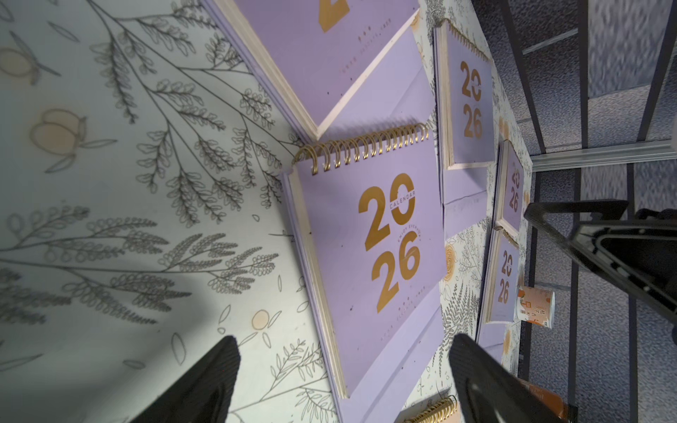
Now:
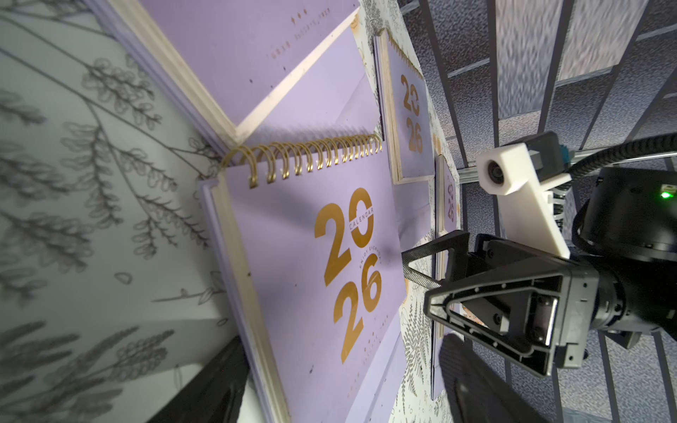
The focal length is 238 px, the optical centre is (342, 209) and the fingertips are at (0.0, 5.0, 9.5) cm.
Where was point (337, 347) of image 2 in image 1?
[373, 299]
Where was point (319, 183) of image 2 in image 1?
[364, 170]
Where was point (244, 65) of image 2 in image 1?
[324, 82]
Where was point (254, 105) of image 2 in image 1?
[329, 110]
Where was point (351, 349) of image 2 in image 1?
[385, 304]
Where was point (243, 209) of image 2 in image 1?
[307, 189]
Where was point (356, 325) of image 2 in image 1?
[391, 287]
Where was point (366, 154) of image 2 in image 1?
[410, 142]
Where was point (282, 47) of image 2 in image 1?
[350, 62]
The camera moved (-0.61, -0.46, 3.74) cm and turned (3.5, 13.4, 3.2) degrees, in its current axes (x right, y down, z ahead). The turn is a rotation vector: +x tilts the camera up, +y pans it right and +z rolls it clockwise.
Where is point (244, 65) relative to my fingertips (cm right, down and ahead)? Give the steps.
In image 1: (324, 82)
Lens distortion: small, but non-square pixels can throw off triangulation
Depth by eye ≈ 9.2 cm
Right of the camera ≈ -3.8 cm
Down from the camera ≈ -5.2 cm
Offset = (right, down, depth) − fingertips = (-3.8, -5.2, 9.2) − (0.0, 5.0, 9.5) = (-3.8, -10.2, -0.3) cm
Between the fingers? no
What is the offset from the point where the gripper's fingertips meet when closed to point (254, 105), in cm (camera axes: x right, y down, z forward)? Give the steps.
In image 1: (329, 110)
Lens distortion: small, but non-square pixels can throw off triangulation
Depth by eye ≈ 9.5 cm
Right of the camera ≈ -3.5 cm
Down from the camera ≈ -3.9 cm
Offset = (right, down, depth) − fingertips = (-3.5, -3.9, 9.5) − (0.0, 5.0, 9.5) = (-3.5, -8.9, 0.0) cm
Between the fingers? no
